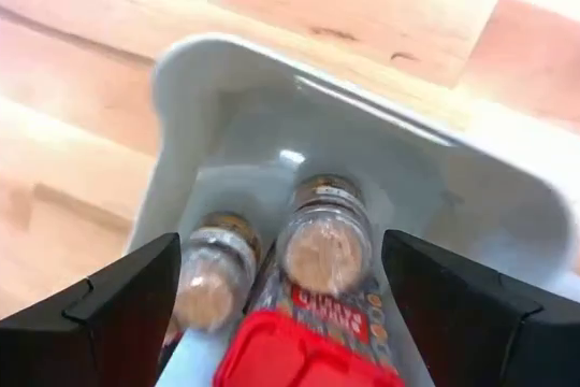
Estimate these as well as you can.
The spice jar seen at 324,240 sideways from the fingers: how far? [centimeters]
right: 1.6 cm
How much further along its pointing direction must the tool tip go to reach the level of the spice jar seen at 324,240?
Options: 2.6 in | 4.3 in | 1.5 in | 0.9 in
0.9 in
